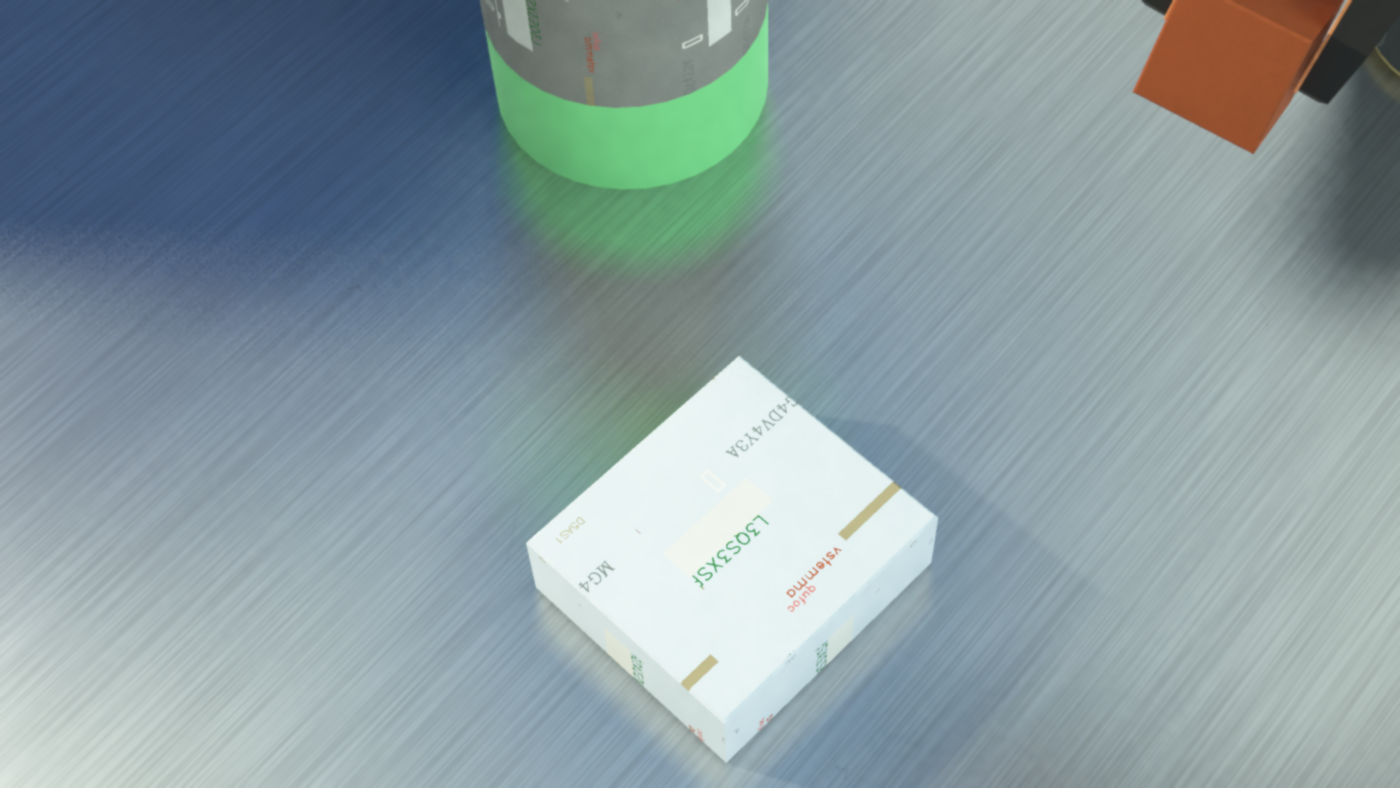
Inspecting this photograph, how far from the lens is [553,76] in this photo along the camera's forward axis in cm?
59.4

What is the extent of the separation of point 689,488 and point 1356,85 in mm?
266

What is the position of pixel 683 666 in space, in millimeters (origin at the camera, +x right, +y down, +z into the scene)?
(-4, 70, 518)

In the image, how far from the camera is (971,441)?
582mm

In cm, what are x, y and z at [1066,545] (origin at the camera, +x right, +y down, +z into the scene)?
(10.2, 4.2, 56.4)

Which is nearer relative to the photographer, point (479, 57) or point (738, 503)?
point (738, 503)

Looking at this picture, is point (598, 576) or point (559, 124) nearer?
point (598, 576)

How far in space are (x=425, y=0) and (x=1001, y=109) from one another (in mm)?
195

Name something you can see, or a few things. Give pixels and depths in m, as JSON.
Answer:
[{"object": "box", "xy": [732, 555], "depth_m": 0.534}]

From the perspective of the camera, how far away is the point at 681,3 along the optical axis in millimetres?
566

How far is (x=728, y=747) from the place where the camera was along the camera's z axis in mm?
526

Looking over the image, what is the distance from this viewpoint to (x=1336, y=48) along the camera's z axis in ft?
1.17

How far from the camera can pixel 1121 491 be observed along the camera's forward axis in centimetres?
57.3

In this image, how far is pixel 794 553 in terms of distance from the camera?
534mm

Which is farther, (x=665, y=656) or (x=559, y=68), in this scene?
(x=559, y=68)

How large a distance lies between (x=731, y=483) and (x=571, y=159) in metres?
0.14

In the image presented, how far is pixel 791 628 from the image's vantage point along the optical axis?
522mm

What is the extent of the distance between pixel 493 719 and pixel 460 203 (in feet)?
0.57
